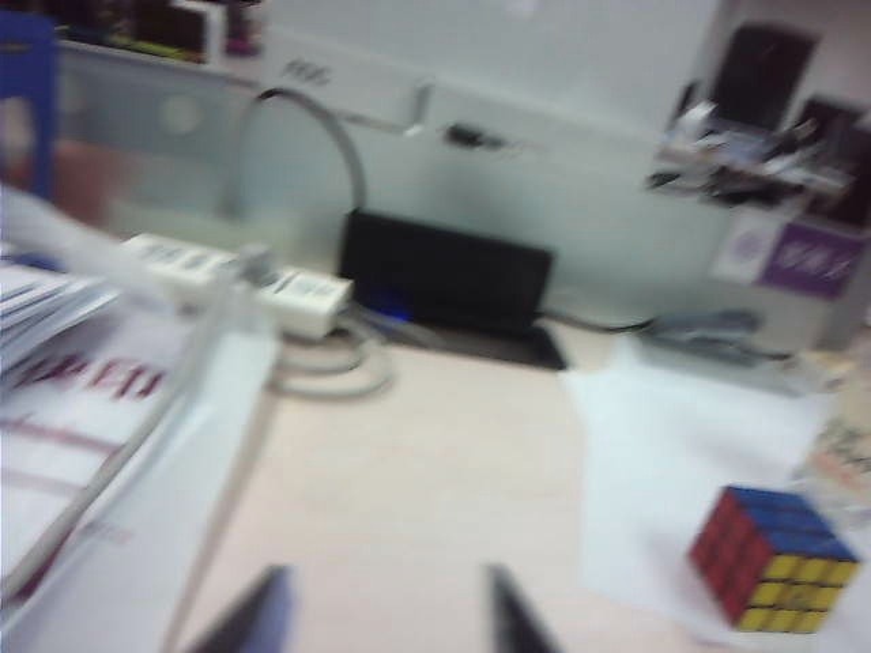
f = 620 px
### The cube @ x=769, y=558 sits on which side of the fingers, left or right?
right

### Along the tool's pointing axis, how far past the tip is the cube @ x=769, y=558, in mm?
about 170 millimetres

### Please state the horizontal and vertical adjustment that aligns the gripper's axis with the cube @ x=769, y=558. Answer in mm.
right: 181 millimetres, then down: 192 millimetres

